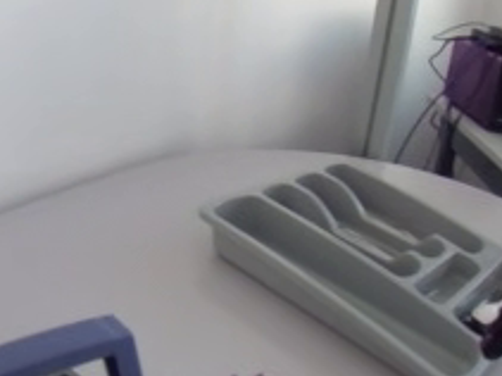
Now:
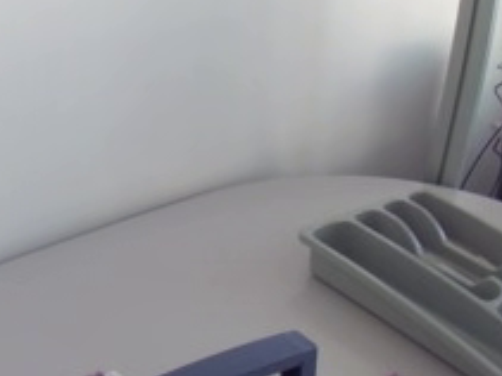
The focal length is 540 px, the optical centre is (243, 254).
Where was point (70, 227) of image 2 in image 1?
out of view
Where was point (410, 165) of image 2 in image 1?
[337, 137]
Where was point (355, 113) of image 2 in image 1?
[277, 88]
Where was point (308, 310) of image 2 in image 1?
[212, 290]
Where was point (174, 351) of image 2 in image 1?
hidden
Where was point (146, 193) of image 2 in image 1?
[51, 178]
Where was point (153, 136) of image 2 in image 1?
[55, 119]
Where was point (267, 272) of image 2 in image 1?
[169, 254]
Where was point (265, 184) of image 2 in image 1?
[177, 164]
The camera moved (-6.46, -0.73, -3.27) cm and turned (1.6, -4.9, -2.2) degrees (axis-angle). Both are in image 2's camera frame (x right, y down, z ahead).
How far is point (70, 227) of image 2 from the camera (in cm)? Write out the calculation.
In image 1: out of view, so can't triangulate
Depth ~ 74.3 cm
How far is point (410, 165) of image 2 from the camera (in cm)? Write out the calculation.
In image 1: (337, 137)
Lens distortion: too large to triangulate
Depth ~ 137.8 cm
